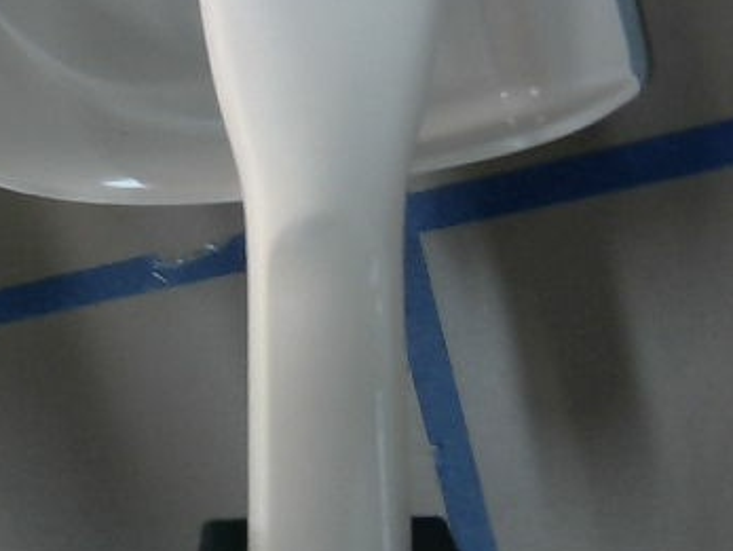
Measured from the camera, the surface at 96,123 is 0.240 metres away.
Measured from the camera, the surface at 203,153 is 0.235 metres away.
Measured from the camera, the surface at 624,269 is 0.227 metres away.
